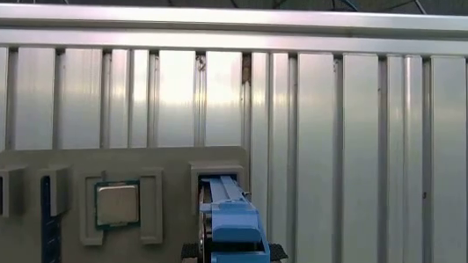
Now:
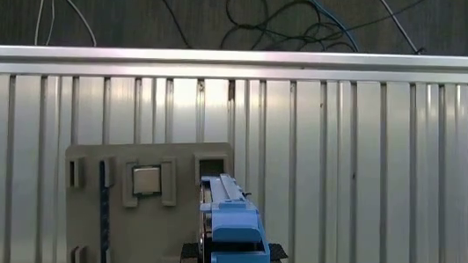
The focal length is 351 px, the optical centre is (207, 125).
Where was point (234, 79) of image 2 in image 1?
[250, 52]
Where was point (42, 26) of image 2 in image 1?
hidden
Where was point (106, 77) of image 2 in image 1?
[58, 49]
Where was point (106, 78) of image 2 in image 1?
[59, 51]
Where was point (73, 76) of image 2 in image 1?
[9, 46]
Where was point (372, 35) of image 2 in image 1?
hidden
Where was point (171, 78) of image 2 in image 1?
[157, 51]
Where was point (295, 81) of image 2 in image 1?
[340, 55]
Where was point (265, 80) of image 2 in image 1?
[296, 53]
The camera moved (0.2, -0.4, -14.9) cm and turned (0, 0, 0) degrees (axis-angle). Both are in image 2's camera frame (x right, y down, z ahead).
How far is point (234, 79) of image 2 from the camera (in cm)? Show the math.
Match in image 1: (250, 52)
Lens distortion: small
With the camera's turn undone = (250, 52) rotated by (0, 0, 0) degrees = (250, 52)
Shift in y = 52 − 79 = -27 px
Pixels from centre = 52 − 125 = -73 px
Depth = (focal length × move down − pixels from centre × move ahead) ÷ shift = (351 × (-0.4) − (-73) × (-14.9)) ÷ (-27) = (-140.4 − 1087.7) ÷ (-27) = -1228.1 ÷ (-27) = 45.5 cm
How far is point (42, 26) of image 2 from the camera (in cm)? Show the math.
Match in image 1: hidden, so can't triangulate
Depth by eye ≈ 128.9 cm
